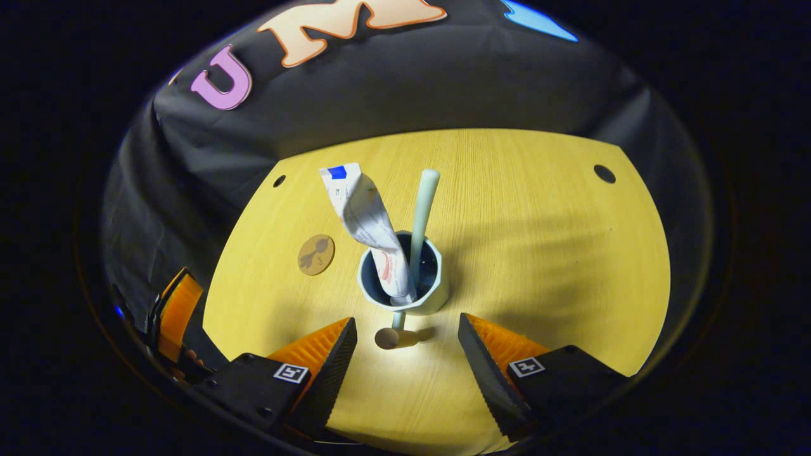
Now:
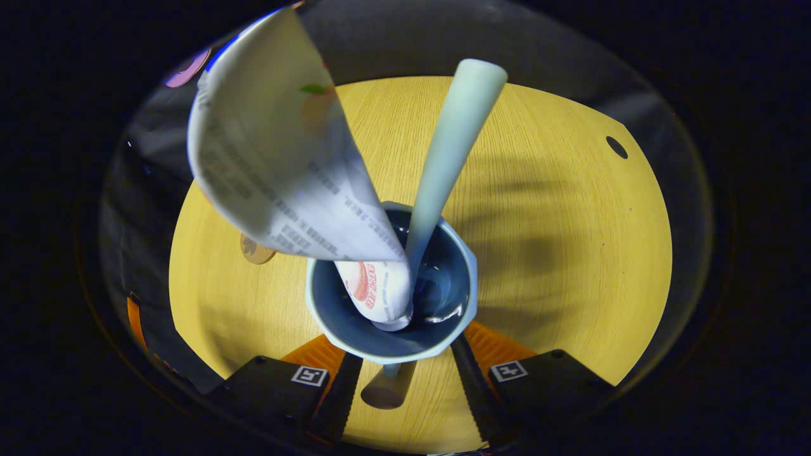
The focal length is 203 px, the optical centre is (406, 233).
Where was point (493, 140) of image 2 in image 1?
[486, 188]
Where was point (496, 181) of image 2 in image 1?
[485, 219]
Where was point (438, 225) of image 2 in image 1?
[424, 243]
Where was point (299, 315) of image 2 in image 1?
[339, 311]
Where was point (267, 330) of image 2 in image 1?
[308, 324]
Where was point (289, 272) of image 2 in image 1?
[336, 281]
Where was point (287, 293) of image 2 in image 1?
[332, 296]
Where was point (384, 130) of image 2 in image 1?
[409, 183]
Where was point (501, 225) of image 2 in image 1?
[486, 250]
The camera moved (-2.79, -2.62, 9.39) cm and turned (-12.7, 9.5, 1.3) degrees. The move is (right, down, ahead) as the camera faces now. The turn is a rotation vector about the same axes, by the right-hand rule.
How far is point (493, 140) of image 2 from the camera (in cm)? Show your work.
Match in image 1: (486, 188)
Lens distortion: too large to triangulate
Depth by eye ≈ 21.1 cm
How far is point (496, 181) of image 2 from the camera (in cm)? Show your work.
Match in image 1: (485, 219)
Lens distortion: too large to triangulate
Depth by eye ≈ 19.6 cm
